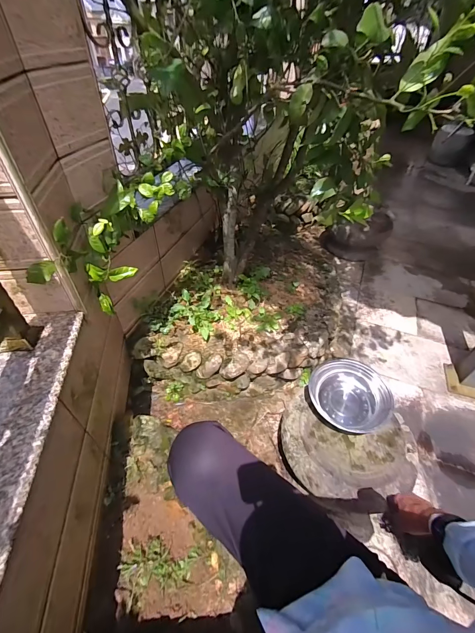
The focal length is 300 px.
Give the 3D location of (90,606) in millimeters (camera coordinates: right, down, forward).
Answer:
(-337, 661, 688)

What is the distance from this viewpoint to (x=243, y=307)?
1304mm

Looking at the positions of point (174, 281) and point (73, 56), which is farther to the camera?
point (174, 281)

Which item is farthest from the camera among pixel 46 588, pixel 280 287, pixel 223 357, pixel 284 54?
pixel 280 287

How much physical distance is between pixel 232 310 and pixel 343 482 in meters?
0.74

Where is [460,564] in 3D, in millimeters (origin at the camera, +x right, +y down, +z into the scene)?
(305, 340, 413)

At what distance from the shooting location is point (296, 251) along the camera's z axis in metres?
1.69

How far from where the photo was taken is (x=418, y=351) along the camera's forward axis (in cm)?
149.2

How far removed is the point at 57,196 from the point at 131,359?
27.46 inches

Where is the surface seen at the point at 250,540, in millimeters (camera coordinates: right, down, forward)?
(18, 314, 422)

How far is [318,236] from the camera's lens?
7.490ft

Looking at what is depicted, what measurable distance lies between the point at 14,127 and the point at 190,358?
2.586ft

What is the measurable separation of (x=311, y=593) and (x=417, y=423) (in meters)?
1.02

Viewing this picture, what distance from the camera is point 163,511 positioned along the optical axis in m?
0.85

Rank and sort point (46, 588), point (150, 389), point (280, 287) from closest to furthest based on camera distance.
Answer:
point (46, 588) < point (150, 389) < point (280, 287)

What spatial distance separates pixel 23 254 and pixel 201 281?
84.2 centimetres

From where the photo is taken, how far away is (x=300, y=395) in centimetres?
102.4

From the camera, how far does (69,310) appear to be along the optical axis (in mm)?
744

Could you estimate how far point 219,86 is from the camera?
2.897ft

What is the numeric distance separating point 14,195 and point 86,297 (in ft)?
0.99

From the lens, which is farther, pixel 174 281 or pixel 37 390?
pixel 174 281

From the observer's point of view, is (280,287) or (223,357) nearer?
(223,357)

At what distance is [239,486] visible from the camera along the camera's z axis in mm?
421
